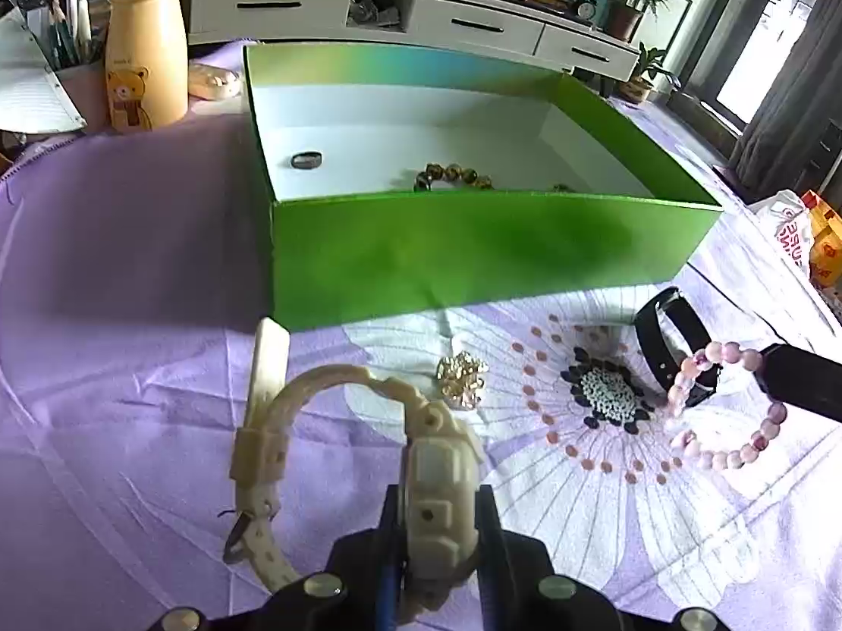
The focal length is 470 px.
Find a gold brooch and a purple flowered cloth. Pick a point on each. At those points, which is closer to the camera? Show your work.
Gold brooch: pixel (462, 377), depth: about 20.2 cm
Purple flowered cloth: pixel (58, 354), depth: about 16.3 cm
Comparison: 16.3 < 20.2
Closer to the camera: purple flowered cloth
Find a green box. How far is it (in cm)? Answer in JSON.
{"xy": [483, 255], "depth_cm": 20.9}
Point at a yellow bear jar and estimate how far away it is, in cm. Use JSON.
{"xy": [146, 51], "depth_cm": 22.5}
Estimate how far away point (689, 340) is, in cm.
26.7
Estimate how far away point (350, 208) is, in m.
0.16
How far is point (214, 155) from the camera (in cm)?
26.9
